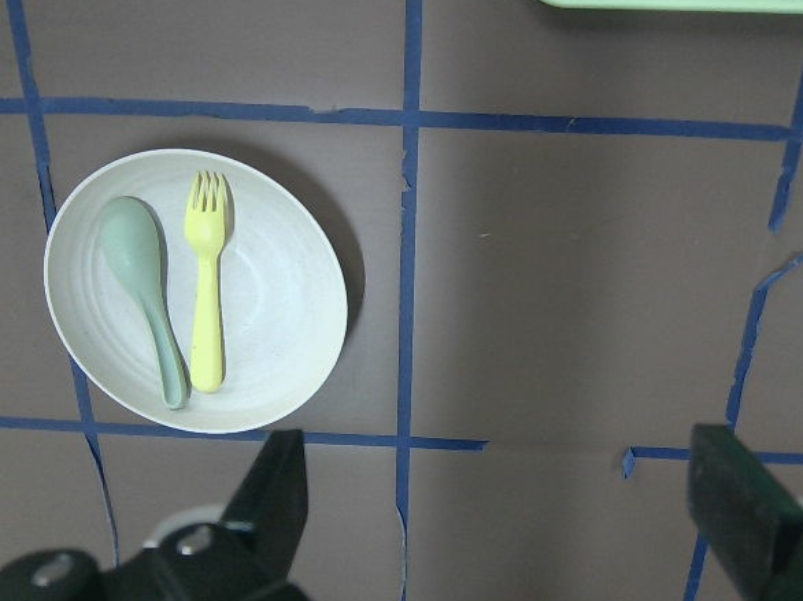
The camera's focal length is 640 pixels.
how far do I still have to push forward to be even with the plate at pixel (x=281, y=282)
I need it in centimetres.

~28.1 centimetres

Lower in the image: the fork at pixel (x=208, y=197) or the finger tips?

the finger tips

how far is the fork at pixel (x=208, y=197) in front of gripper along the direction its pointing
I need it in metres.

~0.262 metres

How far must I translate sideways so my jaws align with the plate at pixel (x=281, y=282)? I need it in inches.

5.2 inches left

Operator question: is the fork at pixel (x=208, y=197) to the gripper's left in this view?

yes

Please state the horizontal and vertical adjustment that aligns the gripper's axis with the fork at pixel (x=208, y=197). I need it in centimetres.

17.2 centimetres left, 4.3 centimetres up

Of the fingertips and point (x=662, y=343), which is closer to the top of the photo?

point (x=662, y=343)

